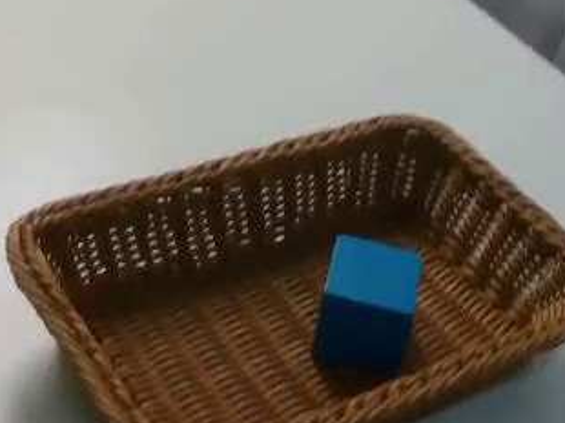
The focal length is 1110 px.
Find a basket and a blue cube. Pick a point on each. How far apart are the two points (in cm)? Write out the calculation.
Basket: pixel (174, 283), depth ≈ 64.7 cm
Blue cube: pixel (372, 283), depth ≈ 59.7 cm
Offset in the image plane ≈ 11.3 cm
Depth offset = 64.7 - 59.7 = 5.0 cm
Distance = √(offset in the image plane² + depth offset²) = √(11.3² + 5.0²) = 12.4 cm
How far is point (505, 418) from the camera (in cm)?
62.9
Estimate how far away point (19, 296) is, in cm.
63.0
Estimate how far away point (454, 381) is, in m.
0.55
